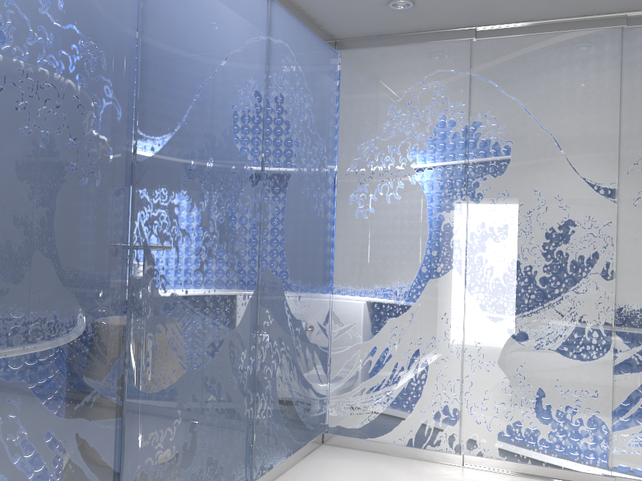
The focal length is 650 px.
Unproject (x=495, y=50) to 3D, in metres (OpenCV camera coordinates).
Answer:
(1.09, -1.18, 4.07)

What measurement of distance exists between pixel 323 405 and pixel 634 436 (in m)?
1.88

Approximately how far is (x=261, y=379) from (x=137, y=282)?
1.22 metres

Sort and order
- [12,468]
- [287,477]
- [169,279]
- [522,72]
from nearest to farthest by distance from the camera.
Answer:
[12,468] < [169,279] < [287,477] < [522,72]

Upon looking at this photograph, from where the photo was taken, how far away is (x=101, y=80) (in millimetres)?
2339

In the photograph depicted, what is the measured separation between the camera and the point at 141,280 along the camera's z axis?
2.56 metres

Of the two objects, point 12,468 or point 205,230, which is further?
point 205,230

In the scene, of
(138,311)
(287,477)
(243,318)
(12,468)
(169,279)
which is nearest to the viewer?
(12,468)

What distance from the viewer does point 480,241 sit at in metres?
4.08

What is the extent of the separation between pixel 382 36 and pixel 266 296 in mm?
1959

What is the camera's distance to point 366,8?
12.5ft

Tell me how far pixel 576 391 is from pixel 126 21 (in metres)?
3.16

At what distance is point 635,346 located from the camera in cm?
378

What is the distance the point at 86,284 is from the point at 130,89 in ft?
2.54

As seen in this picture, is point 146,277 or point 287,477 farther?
point 287,477

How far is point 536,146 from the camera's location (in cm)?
397

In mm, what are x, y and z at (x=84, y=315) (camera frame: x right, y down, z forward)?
(-842, 266, 2297)

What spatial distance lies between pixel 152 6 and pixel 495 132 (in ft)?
7.62

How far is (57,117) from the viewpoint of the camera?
2.14 meters

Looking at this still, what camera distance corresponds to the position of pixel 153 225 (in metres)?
2.62

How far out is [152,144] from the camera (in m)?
2.59

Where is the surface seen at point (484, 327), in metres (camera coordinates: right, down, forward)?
(1.01, 0.54, 4.06)

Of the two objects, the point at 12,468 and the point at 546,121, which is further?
the point at 546,121
